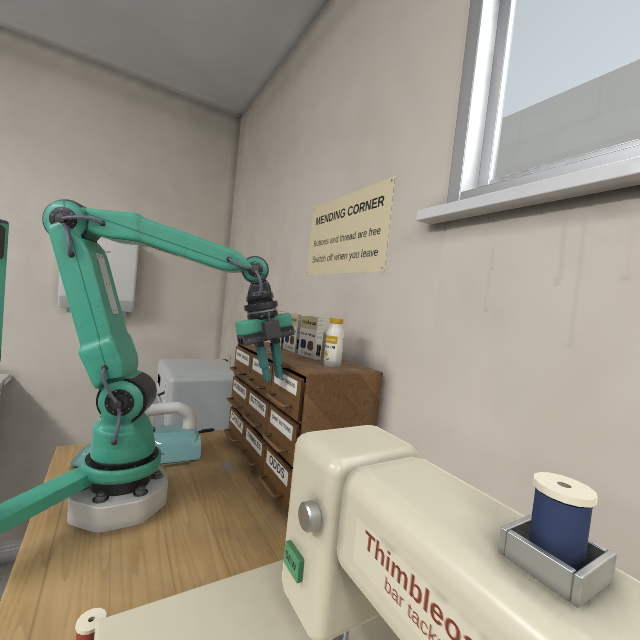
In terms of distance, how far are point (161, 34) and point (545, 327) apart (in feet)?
5.592

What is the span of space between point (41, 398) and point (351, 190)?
1660mm

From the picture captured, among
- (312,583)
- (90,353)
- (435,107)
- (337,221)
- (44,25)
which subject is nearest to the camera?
(312,583)

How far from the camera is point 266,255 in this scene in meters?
1.444

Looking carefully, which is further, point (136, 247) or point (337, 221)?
point (136, 247)

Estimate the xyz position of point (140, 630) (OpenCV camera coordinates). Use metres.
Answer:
(-0.197, 0.341, 0.376)

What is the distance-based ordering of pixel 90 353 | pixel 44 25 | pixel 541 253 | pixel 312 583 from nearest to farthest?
pixel 312 583, pixel 541 253, pixel 90 353, pixel 44 25

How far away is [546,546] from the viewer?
0.188m

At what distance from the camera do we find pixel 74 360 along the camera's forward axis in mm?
1616

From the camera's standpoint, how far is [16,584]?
0.483m

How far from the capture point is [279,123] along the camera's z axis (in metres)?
1.417

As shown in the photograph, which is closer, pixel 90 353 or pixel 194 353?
pixel 90 353

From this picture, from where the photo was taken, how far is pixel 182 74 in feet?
5.179

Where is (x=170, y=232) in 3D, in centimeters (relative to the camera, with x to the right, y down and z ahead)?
(-28.0, -16.4, 64.0)

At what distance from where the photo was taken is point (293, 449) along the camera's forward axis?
27.11 inches

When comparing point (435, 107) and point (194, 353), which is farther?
point (194, 353)

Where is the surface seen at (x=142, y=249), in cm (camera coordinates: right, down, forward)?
(-89.2, -35.4, 171.9)

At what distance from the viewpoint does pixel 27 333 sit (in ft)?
4.983

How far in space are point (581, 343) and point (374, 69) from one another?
2.724 ft

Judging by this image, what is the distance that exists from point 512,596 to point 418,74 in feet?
2.939

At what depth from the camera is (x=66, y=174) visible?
1.539 metres

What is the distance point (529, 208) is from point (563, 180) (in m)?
0.076

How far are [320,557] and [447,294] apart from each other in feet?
1.619
